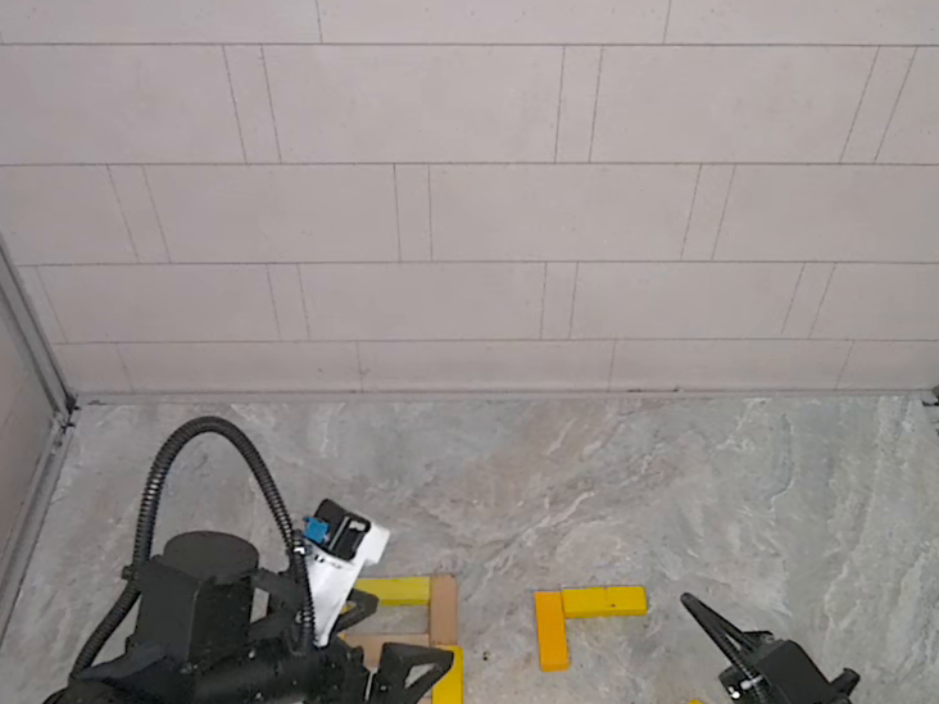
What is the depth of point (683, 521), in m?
1.104
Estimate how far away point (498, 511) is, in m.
1.123
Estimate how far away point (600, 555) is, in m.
1.079
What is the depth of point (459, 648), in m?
0.998
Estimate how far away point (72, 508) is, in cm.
111.0
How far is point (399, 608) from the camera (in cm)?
102.3
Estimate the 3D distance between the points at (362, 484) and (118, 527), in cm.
28.6
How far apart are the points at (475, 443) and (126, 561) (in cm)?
43.4
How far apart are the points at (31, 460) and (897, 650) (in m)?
1.058
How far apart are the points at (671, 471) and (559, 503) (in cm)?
15.0
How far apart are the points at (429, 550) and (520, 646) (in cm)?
16.0
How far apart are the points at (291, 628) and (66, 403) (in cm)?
74.2
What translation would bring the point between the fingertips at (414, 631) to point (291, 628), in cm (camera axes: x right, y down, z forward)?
-7.8, -1.6, -8.6
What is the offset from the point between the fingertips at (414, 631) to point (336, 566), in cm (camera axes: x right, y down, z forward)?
-4.6, -5.9, -9.6
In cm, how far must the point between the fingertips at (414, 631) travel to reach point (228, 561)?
20.1
